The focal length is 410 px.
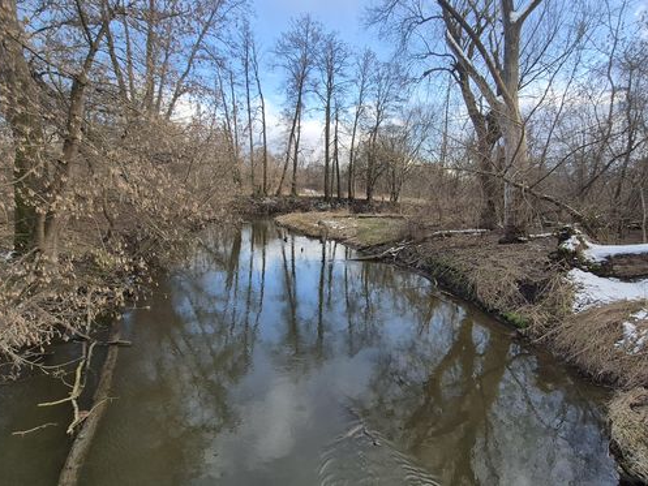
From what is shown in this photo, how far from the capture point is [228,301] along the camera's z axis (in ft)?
32.1

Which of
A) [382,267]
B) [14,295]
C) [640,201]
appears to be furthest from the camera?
[382,267]

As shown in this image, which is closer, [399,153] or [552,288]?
[552,288]

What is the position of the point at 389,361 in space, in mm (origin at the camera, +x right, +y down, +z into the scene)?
(1100, 1978, 6722)

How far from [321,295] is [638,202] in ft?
27.3

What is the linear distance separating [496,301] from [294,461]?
613cm

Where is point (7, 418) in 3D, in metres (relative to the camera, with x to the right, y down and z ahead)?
(-3.59, 2.01, 4.92)

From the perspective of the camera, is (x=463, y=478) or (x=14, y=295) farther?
(x=14, y=295)

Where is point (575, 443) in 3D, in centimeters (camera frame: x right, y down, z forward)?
(293, 234, 453)

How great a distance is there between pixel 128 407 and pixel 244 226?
18.4 meters

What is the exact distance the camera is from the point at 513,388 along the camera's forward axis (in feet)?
19.1

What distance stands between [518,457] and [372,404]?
1.84 m

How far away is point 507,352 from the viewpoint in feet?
23.0

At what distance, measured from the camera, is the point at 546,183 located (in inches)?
417

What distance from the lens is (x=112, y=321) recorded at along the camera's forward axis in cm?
773

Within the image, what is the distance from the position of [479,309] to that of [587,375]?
3.34 meters

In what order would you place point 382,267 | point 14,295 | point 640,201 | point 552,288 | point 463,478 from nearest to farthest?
point 463,478 < point 14,295 < point 552,288 < point 640,201 < point 382,267

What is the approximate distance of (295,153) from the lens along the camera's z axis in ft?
106

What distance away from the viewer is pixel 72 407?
5.20 metres

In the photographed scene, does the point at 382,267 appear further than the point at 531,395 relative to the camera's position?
Yes

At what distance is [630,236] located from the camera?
380 inches

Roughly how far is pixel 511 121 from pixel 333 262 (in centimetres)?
724

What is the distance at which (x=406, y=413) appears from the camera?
17.1ft
